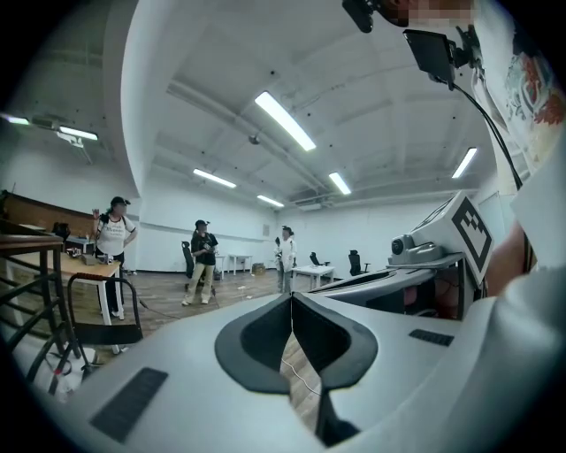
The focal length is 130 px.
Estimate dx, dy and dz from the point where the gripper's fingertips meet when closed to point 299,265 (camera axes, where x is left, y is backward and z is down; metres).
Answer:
(-0.472, -5.536, 1.663)

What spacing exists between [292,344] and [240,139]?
12.782 feet

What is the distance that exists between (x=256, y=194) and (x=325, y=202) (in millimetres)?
2713

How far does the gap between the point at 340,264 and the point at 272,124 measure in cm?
471.7

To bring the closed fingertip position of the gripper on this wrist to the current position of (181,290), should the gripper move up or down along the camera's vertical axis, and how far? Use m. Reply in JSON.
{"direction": "down", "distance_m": 1.381}

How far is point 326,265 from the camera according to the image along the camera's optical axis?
4.912m

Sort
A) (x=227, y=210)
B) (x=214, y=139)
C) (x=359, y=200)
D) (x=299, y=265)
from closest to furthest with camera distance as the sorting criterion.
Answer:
1. (x=214, y=139)
2. (x=359, y=200)
3. (x=227, y=210)
4. (x=299, y=265)

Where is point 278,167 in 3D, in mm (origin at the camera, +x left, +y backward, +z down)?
(299, -3776, -1738)

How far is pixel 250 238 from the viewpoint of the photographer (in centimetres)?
574.4

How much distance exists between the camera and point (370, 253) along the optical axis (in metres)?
4.033

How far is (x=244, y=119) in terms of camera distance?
2085 millimetres

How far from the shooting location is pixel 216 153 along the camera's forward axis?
3.097m

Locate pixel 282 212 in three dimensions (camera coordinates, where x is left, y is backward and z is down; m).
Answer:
(0.285, -6.689, -0.677)

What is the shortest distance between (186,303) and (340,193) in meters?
4.841

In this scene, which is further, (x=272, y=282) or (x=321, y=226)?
(x=321, y=226)

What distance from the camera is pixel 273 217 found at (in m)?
6.858

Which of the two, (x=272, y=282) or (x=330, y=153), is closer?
(x=330, y=153)

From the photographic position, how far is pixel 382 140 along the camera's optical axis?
249.2 cm

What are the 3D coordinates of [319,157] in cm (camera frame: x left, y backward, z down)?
(-85.5, -336.6, -188.7)

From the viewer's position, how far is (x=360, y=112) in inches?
76.95

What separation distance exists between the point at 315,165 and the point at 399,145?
2347 mm

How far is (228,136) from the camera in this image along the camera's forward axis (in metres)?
2.583

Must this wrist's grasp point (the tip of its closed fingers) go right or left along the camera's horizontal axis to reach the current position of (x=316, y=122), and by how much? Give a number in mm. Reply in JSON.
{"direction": "right", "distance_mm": 573}

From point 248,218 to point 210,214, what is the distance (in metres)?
1.666

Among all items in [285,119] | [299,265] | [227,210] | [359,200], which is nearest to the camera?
[285,119]

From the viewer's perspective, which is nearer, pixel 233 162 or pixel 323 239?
pixel 233 162

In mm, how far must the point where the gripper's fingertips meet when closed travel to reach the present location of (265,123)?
3116
